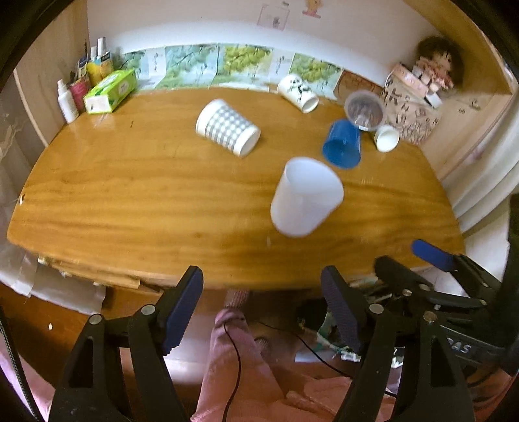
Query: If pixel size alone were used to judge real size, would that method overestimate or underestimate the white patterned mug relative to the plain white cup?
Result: underestimate
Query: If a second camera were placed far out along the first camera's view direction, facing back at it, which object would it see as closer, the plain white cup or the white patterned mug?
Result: the white patterned mug
